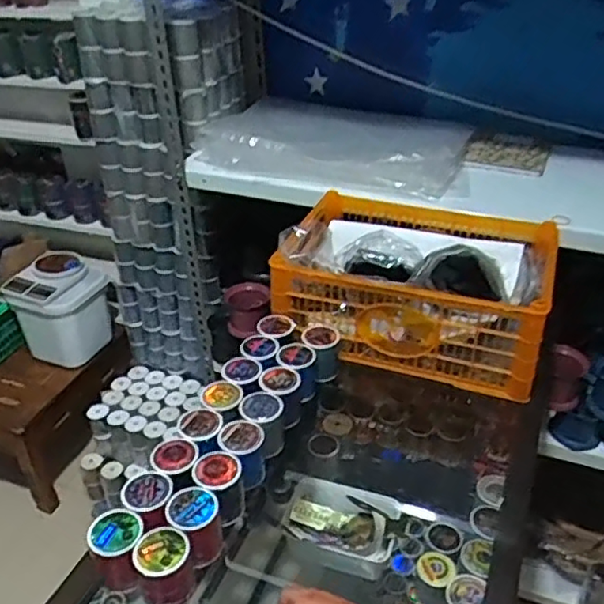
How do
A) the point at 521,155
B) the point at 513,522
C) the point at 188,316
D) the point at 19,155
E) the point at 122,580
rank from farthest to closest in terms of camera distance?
the point at 19,155
the point at 188,316
the point at 513,522
the point at 521,155
the point at 122,580

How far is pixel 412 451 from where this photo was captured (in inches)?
44.41

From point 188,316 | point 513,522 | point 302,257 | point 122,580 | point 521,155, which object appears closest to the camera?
point 122,580

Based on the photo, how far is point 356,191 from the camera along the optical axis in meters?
1.14

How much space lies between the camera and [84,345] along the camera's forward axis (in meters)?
1.75

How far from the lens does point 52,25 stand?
155.8 centimetres

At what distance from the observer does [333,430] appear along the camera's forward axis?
45.66 inches

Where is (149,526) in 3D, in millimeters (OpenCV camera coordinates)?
(-157, 231, 649)

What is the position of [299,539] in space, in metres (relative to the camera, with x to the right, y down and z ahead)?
(-0.004, 0.361, 0.959)

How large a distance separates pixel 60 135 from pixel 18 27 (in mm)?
278

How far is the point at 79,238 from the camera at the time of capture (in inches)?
74.67

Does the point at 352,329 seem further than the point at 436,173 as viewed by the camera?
No

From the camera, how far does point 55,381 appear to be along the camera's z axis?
1.72 m

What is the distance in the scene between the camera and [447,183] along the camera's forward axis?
1118 mm

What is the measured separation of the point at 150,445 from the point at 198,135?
0.76 meters

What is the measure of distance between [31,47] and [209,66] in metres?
0.57

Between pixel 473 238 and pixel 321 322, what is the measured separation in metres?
0.30

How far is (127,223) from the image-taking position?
1521mm

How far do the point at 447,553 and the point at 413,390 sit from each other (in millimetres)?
243

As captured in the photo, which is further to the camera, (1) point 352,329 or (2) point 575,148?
(2) point 575,148

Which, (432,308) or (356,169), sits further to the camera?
(356,169)

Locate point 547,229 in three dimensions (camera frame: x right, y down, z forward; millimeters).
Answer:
(399, -118, 1025)

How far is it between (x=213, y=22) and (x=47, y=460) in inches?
47.48
